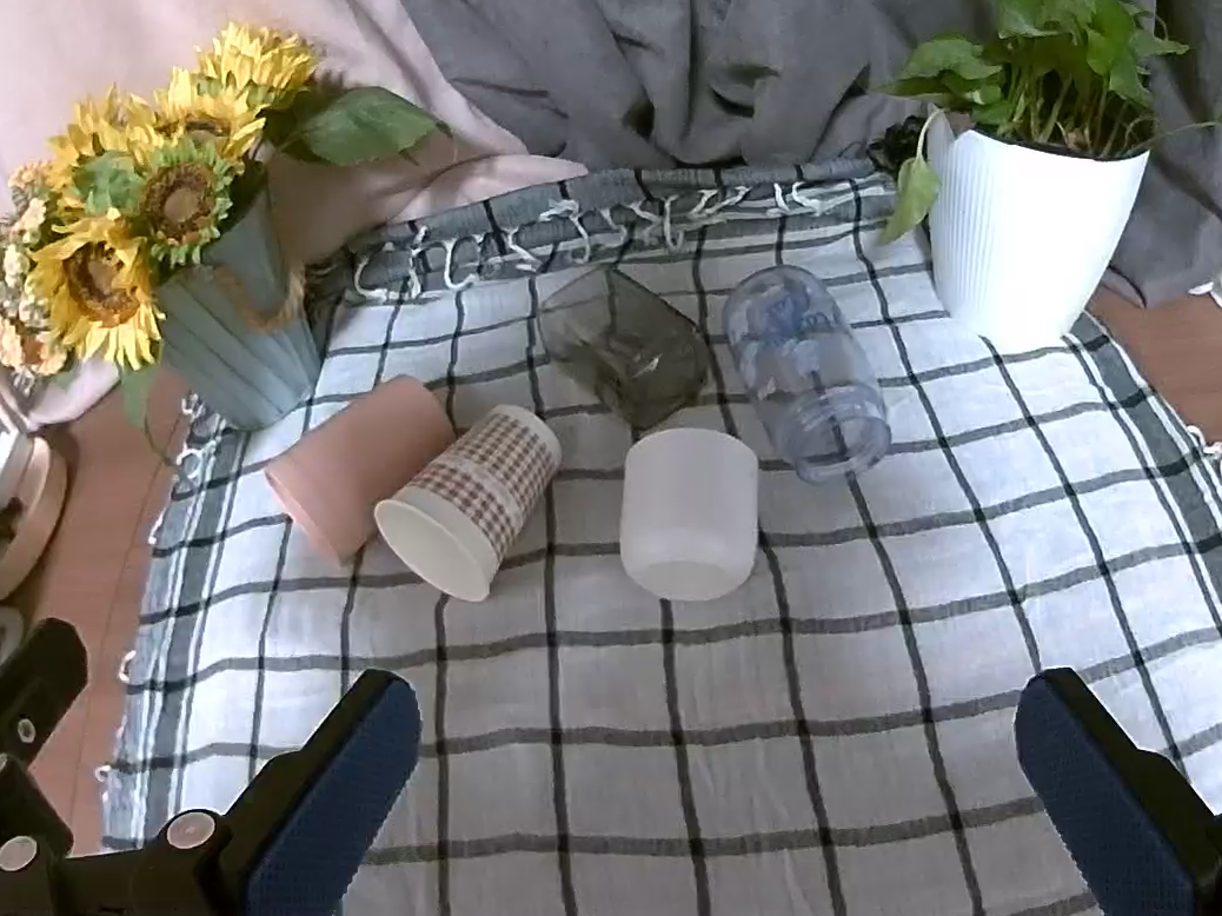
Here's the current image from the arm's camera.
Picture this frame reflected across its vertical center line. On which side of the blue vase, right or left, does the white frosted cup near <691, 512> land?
Left

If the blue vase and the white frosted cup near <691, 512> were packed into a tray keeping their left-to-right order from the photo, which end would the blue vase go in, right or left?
Left

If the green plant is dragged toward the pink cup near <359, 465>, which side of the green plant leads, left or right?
Left

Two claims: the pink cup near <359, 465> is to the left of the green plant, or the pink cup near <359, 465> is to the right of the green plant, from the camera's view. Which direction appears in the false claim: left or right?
Right

